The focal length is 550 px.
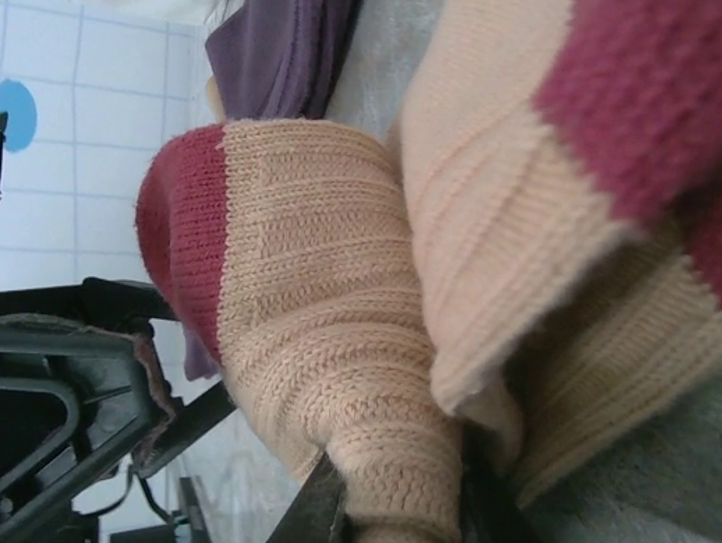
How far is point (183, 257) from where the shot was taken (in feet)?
0.32

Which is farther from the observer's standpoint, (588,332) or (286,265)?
(286,265)

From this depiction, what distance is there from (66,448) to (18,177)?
0.67m

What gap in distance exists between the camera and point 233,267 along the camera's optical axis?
0.09 meters

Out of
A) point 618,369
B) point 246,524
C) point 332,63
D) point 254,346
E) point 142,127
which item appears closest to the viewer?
point 618,369

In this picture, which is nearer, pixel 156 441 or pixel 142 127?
pixel 156 441

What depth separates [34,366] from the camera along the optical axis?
9.8cm

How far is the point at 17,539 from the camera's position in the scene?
0.326ft

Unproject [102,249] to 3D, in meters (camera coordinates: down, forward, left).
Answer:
(-0.027, 0.685, 0.317)

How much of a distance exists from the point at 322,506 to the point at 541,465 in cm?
3.4

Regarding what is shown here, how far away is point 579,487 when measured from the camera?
0.08 metres

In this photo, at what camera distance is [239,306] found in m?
0.09

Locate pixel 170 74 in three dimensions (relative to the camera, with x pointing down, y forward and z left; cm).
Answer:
(-25.1, 70.5, 24.2)

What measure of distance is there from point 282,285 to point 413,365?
26 millimetres

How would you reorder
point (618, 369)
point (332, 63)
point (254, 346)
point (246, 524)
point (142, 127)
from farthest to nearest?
point (142, 127), point (246, 524), point (332, 63), point (254, 346), point (618, 369)

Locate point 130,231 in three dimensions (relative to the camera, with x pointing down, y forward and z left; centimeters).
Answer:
(-5.1, 69.6, 28.7)

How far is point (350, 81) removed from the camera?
17.0 cm

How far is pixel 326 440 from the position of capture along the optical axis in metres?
0.08

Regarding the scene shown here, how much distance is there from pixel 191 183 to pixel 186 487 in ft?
1.61

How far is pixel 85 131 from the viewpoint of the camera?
0.67m

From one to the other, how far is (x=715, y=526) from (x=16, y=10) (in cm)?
80.1

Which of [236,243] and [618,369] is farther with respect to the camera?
[236,243]

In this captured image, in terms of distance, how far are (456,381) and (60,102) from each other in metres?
0.73
